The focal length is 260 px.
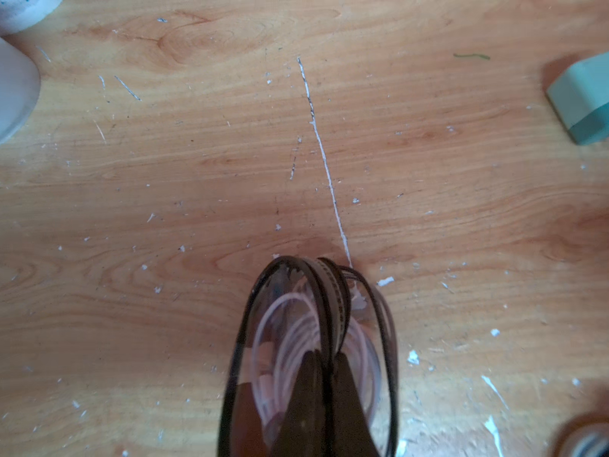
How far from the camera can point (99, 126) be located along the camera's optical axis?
0.212 m

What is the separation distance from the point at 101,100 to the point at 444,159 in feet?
0.865

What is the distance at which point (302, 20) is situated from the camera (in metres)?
0.206

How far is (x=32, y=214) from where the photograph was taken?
0.667ft

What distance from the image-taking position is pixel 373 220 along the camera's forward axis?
16.4cm

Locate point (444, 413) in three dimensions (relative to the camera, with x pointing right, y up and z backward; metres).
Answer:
(0.078, -0.096, -0.136)

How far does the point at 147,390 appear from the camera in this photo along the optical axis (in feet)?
0.541

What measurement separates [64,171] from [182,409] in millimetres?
179

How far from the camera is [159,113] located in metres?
0.206

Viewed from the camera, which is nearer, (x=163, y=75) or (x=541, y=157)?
(x=541, y=157)

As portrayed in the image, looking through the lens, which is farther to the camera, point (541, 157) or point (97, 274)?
point (97, 274)

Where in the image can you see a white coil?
(292,317)

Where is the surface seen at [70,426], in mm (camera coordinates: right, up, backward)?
(-134, -108, -168)

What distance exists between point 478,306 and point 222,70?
24.0 cm

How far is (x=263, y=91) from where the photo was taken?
0.647 ft

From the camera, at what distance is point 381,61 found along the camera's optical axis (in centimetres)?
18.7

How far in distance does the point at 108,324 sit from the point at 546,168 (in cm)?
29.9

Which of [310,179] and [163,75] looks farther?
[163,75]
